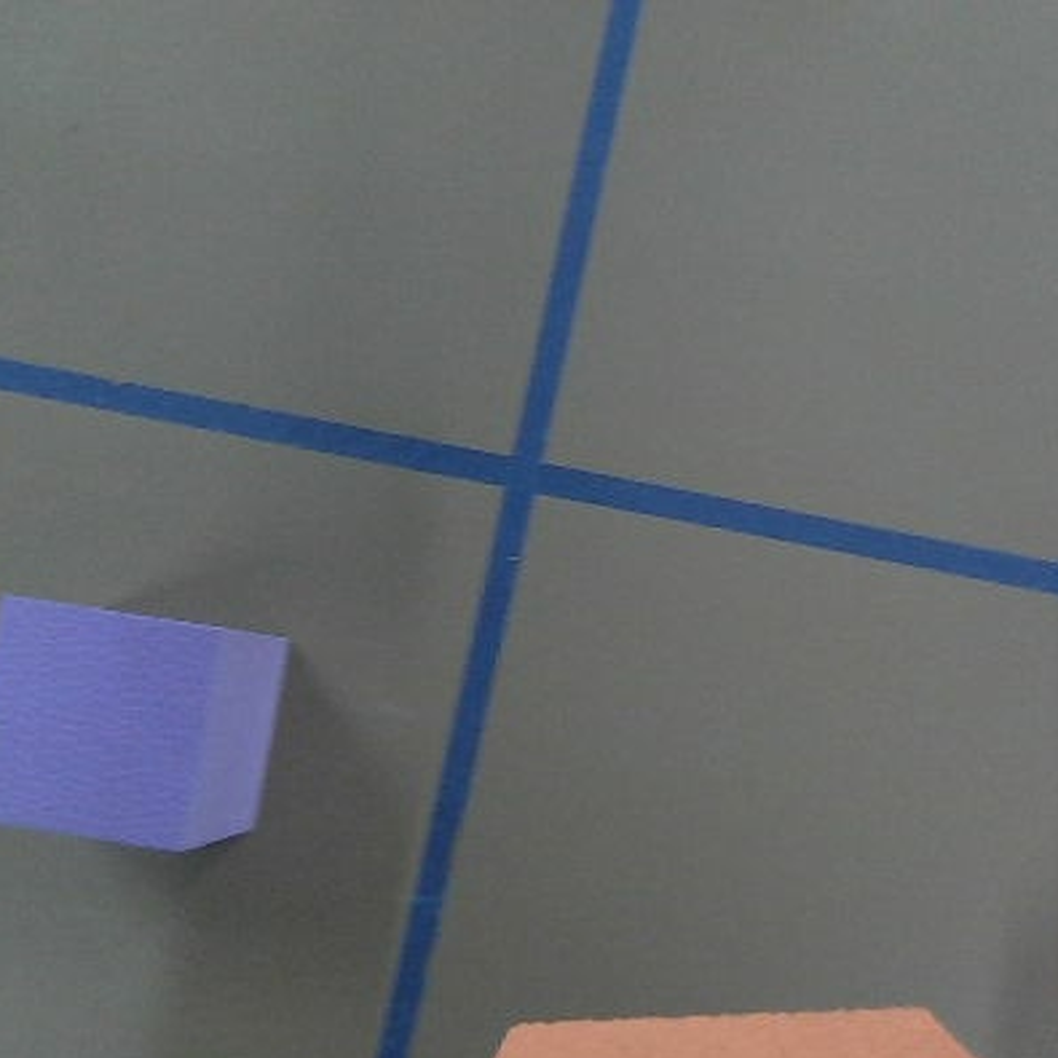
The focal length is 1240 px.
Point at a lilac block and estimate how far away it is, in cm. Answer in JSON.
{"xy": [124, 729], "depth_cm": 33.1}
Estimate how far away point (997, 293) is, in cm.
40.3
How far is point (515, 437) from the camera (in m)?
0.40
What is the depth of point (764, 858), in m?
0.40
